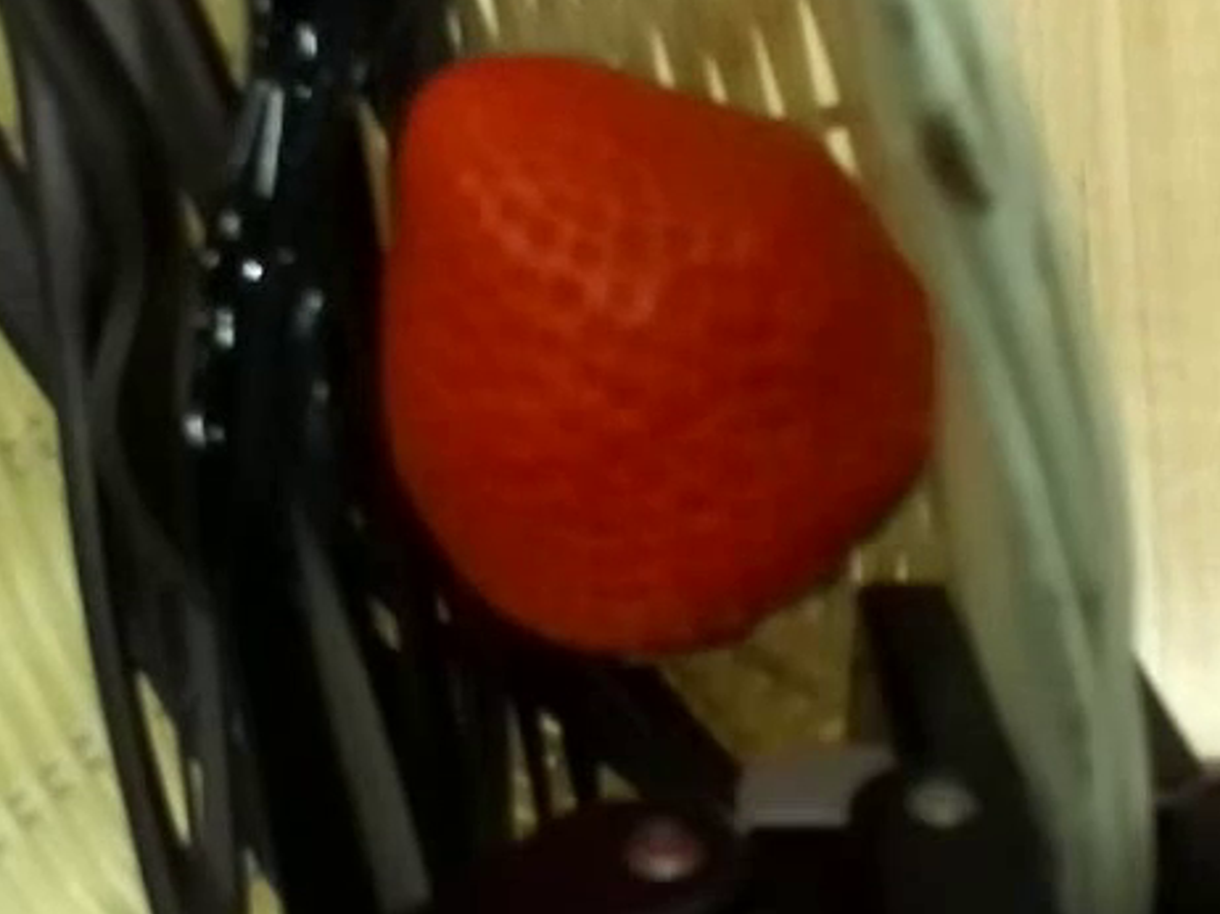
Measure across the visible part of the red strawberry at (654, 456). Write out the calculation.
Actual span ~ 4.8 cm
Edges: (644, 662), (674, 87)
Span in pixels = sqrt((674 - 644)**2 + (662 - 87)**2) = 576 px
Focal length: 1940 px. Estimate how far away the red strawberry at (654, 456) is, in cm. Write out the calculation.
Depth = focal length * actual span / span in pixels = 1940 * 4.8 / 576 = 16.2 cm
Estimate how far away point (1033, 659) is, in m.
0.129
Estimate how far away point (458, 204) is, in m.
0.158
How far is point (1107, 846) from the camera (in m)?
0.129
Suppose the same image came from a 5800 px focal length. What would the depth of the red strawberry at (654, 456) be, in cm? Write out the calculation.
Depth = focal length * actual span / span in pixels = 5800 * 4.8 / 576 = 48.3 cm
